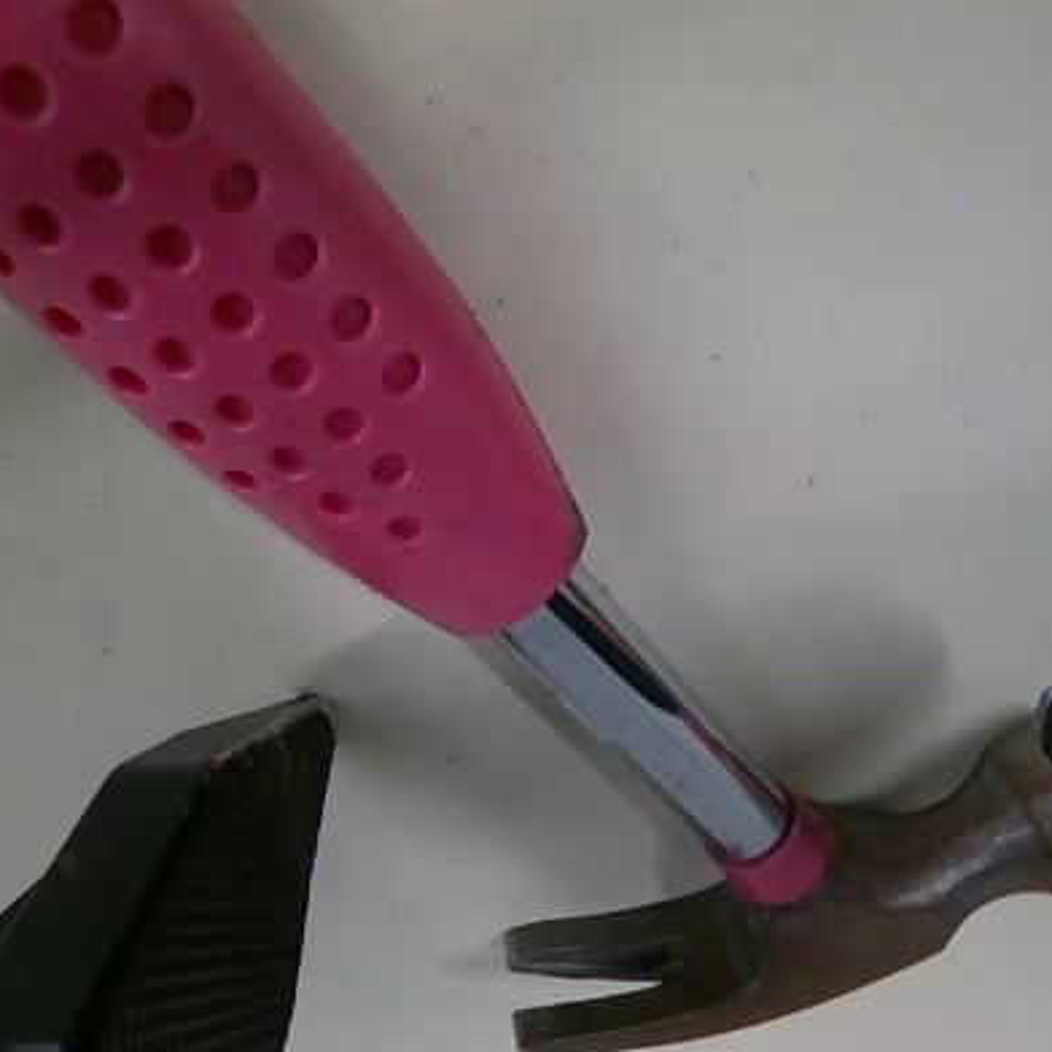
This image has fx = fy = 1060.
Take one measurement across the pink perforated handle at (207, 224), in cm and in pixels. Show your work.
True span ≈ 2.2 cm
Edges: (83, 364), (313, 108)
Apparent span = √((313 − 83)² + (364 − 108)²) = 344 px
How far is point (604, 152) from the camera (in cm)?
7.5
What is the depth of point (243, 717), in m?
0.097
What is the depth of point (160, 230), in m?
0.064
